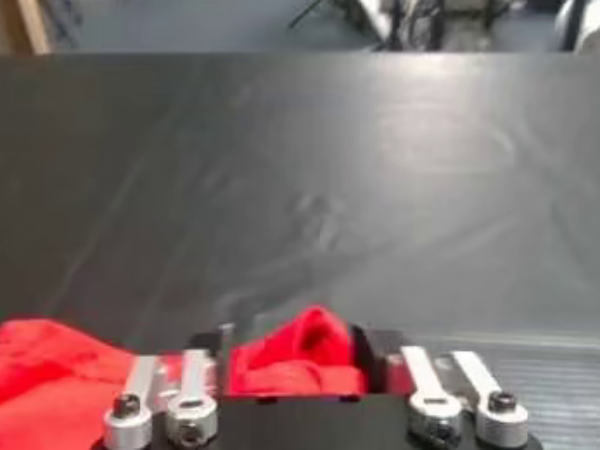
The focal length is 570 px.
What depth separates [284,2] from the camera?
373.5cm

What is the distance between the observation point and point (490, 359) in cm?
23.2

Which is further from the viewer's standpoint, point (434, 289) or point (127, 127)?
point (127, 127)

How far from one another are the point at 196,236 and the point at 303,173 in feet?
0.273

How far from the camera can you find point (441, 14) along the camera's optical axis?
200.3cm

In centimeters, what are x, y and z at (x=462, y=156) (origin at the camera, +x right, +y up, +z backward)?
(10.1, 4.3, -36.0)

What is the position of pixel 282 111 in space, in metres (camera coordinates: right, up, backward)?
(-0.013, 0.084, -0.419)

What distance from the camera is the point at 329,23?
329.8 centimetres

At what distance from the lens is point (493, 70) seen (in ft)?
1.542

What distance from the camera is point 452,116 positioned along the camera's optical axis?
40.6 cm

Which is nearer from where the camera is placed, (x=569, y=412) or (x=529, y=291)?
(x=569, y=412)

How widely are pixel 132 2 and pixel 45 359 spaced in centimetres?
411.6

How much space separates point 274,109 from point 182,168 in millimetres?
99

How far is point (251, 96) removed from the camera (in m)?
0.444

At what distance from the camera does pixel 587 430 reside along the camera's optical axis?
0.675ft

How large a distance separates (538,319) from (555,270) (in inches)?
1.41

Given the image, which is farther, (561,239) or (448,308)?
(561,239)

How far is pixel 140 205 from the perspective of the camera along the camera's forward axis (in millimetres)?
326

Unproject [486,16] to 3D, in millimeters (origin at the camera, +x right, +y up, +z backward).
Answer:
(1008, 1129, -3093)

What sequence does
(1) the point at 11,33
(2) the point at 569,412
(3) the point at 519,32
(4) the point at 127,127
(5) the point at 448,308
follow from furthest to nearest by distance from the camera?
(3) the point at 519,32, (1) the point at 11,33, (4) the point at 127,127, (5) the point at 448,308, (2) the point at 569,412

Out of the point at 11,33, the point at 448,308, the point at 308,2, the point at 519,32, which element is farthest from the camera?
the point at 308,2

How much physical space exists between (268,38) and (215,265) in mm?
3057

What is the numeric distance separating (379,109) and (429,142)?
57 millimetres
